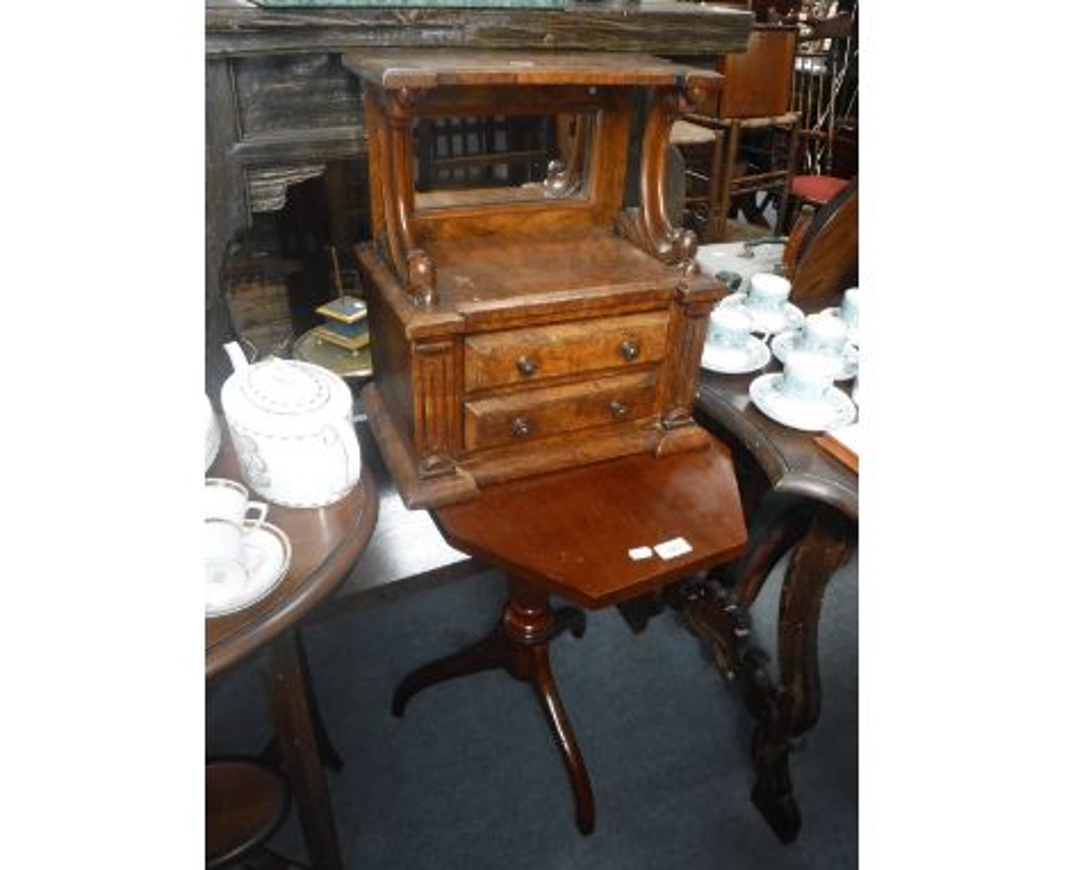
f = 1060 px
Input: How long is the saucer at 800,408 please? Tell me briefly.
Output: Around 13.0 cm, longest side.
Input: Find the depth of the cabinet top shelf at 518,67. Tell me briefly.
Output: The camera is 105.0 cm from the cabinet top shelf at 518,67.
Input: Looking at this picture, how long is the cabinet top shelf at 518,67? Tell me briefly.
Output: It measures roughly 38.1 cm.
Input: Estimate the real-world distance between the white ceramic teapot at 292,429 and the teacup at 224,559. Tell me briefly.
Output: About 15.0 cm.
